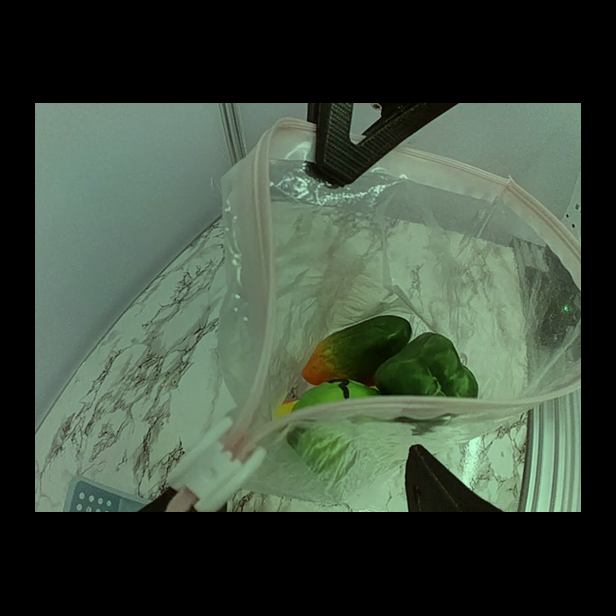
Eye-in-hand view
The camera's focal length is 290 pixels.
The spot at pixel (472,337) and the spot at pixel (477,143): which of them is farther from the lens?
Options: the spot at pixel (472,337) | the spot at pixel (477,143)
the spot at pixel (477,143)
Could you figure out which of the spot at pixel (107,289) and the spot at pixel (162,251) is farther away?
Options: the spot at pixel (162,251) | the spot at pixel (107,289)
the spot at pixel (162,251)
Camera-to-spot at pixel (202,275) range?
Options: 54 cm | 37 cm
54 cm
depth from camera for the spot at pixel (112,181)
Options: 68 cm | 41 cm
41 cm
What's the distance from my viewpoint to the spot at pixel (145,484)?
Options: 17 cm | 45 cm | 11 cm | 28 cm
28 cm
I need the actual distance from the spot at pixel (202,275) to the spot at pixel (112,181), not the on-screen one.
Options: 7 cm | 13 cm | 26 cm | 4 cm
26 cm
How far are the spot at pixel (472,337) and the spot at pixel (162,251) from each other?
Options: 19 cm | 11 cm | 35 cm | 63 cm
63 cm
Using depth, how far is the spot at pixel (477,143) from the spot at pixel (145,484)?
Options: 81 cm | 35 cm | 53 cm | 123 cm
81 cm
